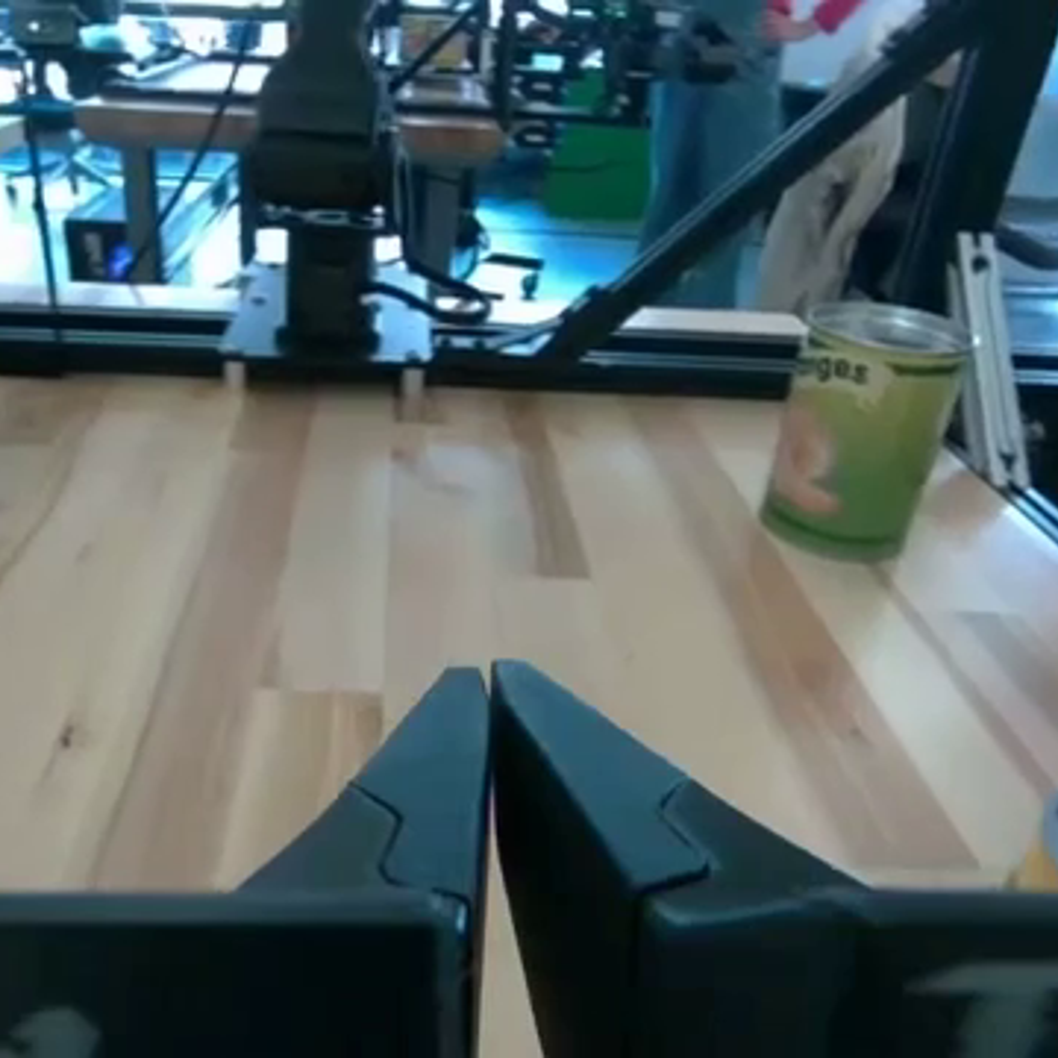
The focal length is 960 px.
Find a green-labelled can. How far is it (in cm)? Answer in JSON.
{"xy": [886, 354], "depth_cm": 37.9}
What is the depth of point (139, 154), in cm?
171.5
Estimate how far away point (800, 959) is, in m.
0.040
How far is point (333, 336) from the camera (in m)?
0.579
